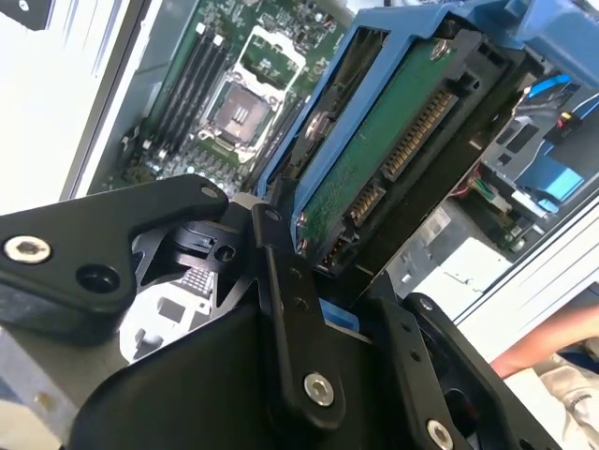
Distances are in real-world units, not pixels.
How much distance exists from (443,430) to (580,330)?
3.252 feet

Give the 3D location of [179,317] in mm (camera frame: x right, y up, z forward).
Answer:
(-198, -157, 617)

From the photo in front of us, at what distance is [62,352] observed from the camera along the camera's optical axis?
0.061 metres

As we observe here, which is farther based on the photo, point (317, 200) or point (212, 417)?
point (317, 200)

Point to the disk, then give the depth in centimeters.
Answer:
(385,159), 9.8 centimeters

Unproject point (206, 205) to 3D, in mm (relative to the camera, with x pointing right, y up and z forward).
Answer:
(-25, 5, 102)

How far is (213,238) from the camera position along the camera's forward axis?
0.106 meters

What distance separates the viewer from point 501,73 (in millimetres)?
83

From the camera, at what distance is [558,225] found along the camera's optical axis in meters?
0.356

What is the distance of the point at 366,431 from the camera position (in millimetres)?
71

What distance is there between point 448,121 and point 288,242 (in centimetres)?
5.2

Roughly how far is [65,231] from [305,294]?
52mm

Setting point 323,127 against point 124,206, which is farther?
point 323,127

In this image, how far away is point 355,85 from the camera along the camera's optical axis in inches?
5.35

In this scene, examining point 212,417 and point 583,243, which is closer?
point 212,417

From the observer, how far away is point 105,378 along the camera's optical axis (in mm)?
61

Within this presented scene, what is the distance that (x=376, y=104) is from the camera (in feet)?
0.372

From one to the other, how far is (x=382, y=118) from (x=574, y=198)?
1.134 feet
